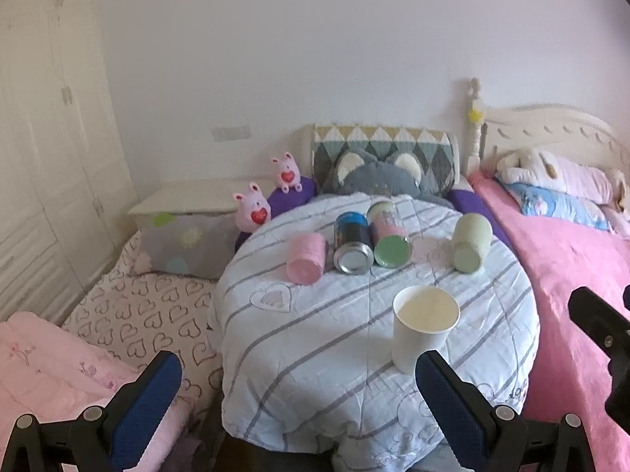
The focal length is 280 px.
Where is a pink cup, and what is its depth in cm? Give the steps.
Position in the image: (306, 263)
Opposite edges: (303, 285), (308, 232)
Size in the image = sqrt((308 - 303)**2 + (285 - 232)**2) = 53 px
Physical size ~ 8.5 cm
Depth = focal length * physical size / size in the image = 280 * 8.5 / 53 = 44.9 cm
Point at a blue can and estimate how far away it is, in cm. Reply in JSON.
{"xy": [352, 244], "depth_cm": 42.8}
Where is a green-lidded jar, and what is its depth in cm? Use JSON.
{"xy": [390, 240], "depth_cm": 43.6}
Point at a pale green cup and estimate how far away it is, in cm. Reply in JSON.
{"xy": [469, 242], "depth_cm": 39.8}
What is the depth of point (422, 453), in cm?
31.4
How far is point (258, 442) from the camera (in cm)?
38.3
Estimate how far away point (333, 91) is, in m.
1.19
